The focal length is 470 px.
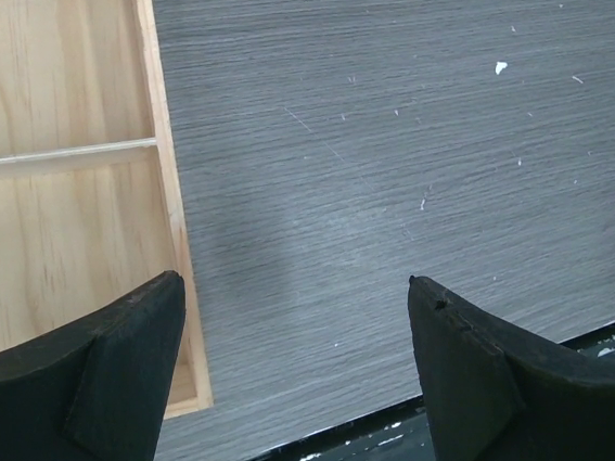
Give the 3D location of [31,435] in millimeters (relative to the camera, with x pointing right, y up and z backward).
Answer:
(-39, -29, -66)

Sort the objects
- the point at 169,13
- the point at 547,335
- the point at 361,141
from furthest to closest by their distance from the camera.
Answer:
the point at 547,335
the point at 361,141
the point at 169,13

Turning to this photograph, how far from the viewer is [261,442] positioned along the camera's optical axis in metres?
0.259

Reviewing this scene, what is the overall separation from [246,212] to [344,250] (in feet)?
0.199

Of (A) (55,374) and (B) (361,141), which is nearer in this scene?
(A) (55,374)

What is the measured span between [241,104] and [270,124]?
0.061ft

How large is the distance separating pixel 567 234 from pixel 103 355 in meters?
0.320

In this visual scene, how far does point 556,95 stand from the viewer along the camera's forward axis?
316mm

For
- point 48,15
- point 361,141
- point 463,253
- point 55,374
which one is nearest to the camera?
point 55,374

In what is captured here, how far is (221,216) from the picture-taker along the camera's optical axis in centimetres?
24.8

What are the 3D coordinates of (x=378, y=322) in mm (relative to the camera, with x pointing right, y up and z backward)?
(42, -55, -279)

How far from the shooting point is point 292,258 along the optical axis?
0.261m

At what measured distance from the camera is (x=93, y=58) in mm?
222

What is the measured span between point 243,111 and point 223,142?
0.020 metres

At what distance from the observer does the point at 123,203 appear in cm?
22.8

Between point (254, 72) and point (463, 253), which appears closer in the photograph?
point (254, 72)

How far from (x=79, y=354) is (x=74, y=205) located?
15.9 centimetres

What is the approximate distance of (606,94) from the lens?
330 millimetres

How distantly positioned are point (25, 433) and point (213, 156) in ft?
0.634

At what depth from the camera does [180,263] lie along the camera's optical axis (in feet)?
0.636

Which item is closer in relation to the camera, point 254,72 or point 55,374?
point 55,374

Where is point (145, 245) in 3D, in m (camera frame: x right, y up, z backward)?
(-0.080, -0.007, -0.232)

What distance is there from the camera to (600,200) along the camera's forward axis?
0.331 m
